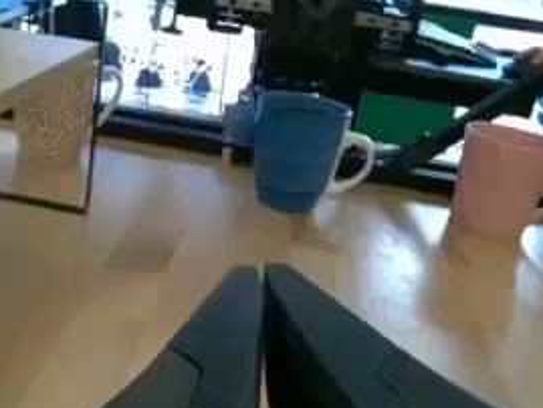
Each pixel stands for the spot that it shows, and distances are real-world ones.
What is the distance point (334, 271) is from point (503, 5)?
2273 mm

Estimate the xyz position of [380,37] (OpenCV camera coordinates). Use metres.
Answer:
(0.095, -0.148, 0.587)

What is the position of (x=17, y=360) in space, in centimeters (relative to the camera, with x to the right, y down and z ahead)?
(-14.7, 9.1, 36.7)

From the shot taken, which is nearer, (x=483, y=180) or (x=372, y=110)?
(x=483, y=180)

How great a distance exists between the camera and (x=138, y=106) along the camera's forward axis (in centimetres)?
84.9

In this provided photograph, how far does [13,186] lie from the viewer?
58.3 cm

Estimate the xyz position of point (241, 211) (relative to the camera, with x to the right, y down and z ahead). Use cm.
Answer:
(-3.1, 0.6, 63.4)

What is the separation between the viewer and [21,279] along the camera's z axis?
1.464 ft

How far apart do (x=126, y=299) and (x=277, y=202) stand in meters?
0.23

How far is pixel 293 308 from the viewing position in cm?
8.9

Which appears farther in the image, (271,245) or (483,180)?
(483,180)

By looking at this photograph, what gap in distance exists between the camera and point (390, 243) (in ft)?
2.06

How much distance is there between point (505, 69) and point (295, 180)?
859 mm

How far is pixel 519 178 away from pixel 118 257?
40.1 centimetres

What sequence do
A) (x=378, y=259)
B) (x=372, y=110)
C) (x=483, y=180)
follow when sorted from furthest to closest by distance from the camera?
1. (x=372, y=110)
2. (x=483, y=180)
3. (x=378, y=259)

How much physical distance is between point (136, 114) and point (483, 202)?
1.387 feet

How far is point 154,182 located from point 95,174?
0.06 meters

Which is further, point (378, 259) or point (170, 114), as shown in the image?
point (170, 114)

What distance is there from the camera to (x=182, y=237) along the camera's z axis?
1.829 ft

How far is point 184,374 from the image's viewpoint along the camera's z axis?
68 mm

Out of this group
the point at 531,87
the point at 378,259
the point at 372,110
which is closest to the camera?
the point at 378,259

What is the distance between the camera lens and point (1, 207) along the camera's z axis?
54.4 cm

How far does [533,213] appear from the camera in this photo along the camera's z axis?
0.70 meters
